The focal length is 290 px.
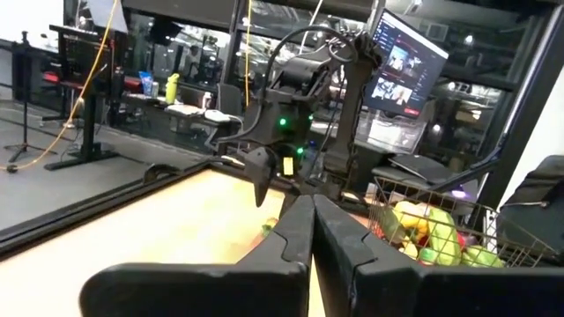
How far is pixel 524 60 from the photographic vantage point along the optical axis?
10.111ft

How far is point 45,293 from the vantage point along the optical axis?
1.016ft

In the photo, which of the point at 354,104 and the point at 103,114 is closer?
the point at 354,104

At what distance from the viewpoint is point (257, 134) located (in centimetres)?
42.1

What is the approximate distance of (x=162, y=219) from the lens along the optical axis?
0.515m

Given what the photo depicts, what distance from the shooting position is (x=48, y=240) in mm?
388

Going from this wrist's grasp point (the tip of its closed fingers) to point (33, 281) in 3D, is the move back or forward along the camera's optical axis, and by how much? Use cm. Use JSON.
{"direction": "forward", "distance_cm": 21.1}

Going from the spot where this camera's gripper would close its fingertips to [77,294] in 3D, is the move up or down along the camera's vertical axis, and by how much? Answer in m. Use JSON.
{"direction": "down", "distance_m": 0.131}

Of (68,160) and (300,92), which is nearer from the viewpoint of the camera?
(300,92)

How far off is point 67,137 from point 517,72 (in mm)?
5109

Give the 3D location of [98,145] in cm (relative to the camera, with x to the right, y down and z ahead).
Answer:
(-202.1, -17.3, 306.7)

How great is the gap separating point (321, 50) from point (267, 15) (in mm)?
3284

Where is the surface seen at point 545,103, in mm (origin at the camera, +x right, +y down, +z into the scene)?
(560, -125, 605)

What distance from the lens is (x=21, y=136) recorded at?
298.1 cm

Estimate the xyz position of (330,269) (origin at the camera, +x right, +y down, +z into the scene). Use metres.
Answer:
(0.012, 0.029, 0.076)

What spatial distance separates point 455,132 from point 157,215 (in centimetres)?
370.0

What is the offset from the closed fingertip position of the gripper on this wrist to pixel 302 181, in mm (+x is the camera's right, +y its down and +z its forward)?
(20, 15, 367)

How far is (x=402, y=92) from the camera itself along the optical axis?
4.340 ft

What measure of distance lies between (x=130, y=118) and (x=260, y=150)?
378.7 centimetres

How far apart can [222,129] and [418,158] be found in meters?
1.544

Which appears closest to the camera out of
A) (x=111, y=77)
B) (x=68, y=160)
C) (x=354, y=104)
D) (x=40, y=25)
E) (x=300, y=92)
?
(x=300, y=92)

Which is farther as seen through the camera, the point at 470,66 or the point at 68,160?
the point at 470,66

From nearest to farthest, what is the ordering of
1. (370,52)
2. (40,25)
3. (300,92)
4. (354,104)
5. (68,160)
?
(300,92) < (370,52) < (354,104) < (68,160) < (40,25)

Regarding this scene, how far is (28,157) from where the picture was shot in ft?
8.408

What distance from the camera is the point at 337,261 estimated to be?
70 mm

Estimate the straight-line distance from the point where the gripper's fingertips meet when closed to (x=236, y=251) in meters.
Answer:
0.399

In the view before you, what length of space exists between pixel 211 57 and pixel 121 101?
1.643 metres
